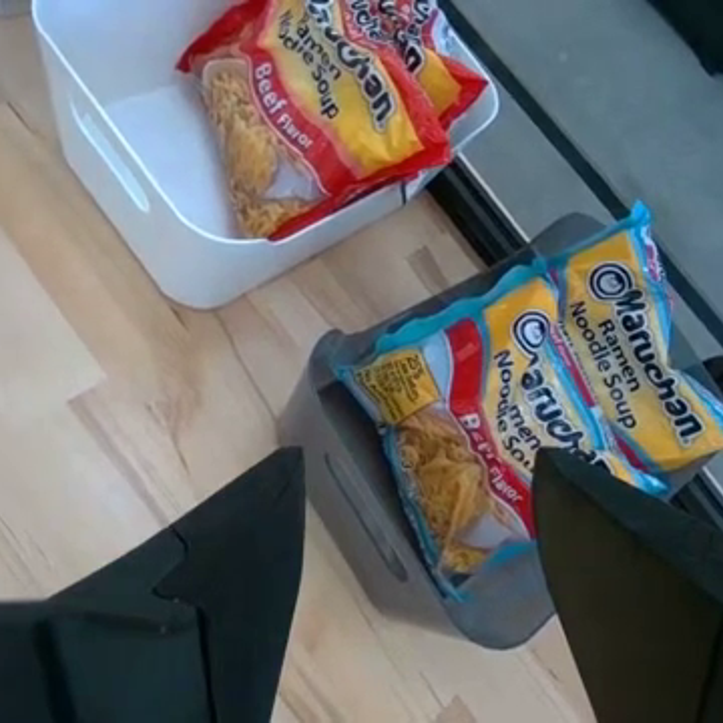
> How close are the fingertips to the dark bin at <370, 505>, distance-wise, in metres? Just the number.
0.152
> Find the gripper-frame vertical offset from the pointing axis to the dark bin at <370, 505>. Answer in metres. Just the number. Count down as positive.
0.087
